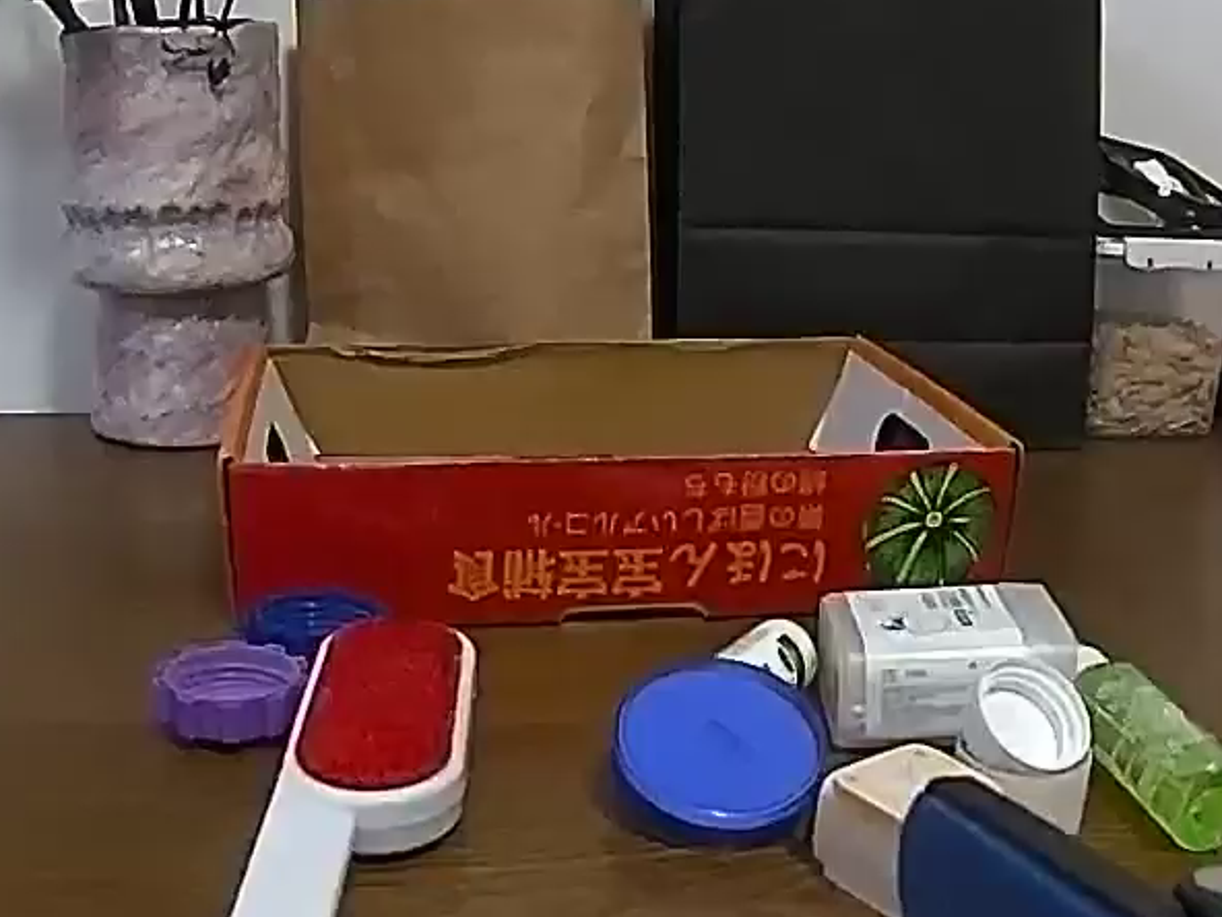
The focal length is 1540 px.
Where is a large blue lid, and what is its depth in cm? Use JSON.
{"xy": [717, 750], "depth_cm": 45.0}
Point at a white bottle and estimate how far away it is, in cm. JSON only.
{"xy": [940, 657], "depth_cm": 48.1}
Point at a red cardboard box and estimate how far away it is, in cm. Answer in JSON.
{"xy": [630, 533], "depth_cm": 60.2}
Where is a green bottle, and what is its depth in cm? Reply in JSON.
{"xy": [1167, 754], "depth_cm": 42.8}
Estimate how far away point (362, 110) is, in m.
0.890
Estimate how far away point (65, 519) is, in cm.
75.1
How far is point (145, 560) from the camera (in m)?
0.689
